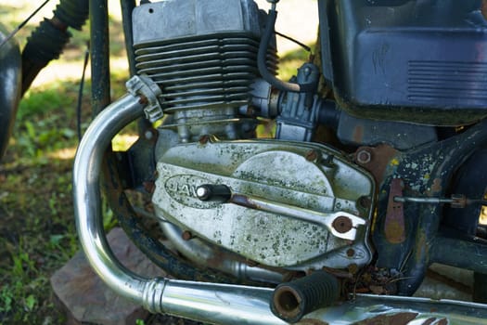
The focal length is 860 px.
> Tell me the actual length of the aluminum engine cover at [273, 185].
About 1.1 ft, I think.
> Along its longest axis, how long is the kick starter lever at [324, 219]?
It's 0.8 ft long.
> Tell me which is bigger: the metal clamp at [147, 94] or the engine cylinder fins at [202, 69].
It'd be the engine cylinder fins.
